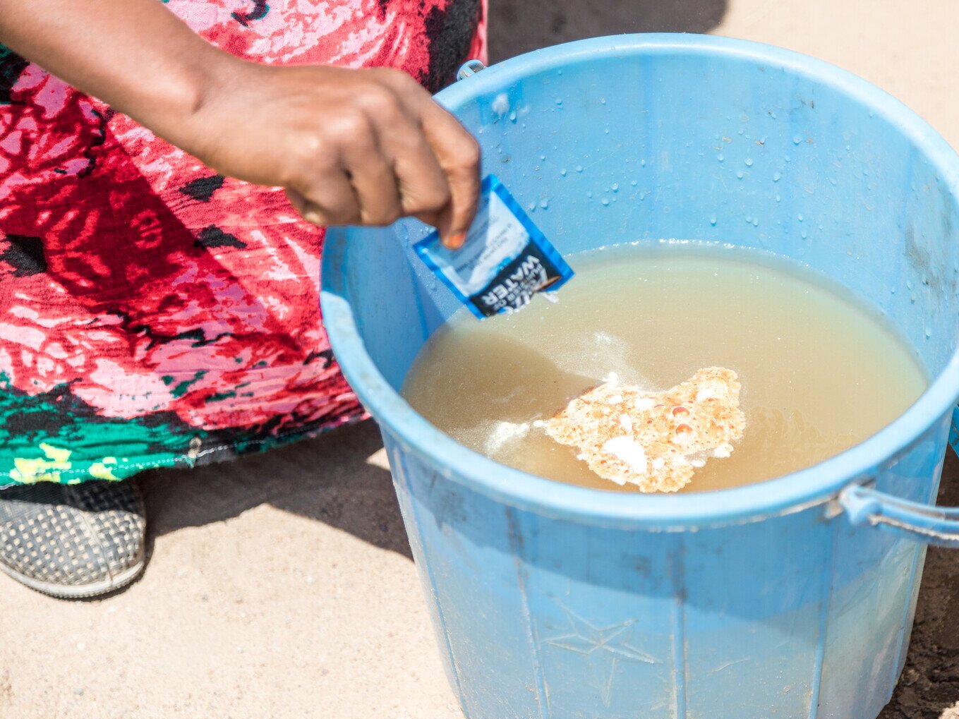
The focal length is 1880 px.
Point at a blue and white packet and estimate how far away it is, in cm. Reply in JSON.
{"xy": [497, 257], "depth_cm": 89.2}
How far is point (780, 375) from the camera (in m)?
1.046
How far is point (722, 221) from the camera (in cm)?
109.5
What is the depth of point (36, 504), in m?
1.196
